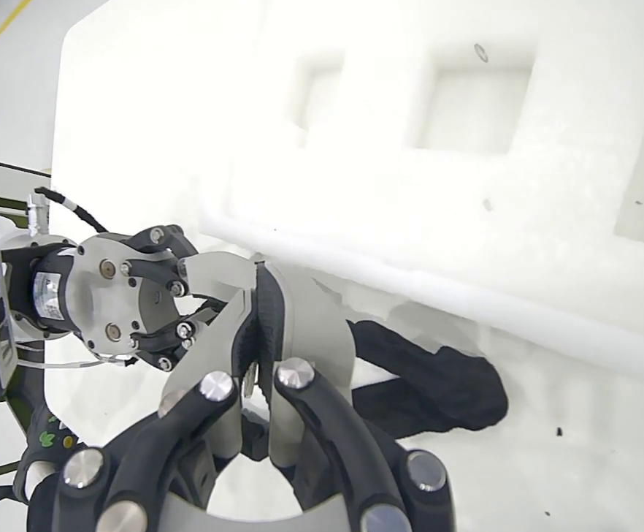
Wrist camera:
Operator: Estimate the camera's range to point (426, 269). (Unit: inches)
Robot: 7.3
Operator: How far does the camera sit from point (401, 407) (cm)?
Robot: 21.0
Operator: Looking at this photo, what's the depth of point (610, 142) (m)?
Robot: 0.156
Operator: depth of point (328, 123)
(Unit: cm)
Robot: 21.8
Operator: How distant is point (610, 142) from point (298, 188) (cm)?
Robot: 15.2
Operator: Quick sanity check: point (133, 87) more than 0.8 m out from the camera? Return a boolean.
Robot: false
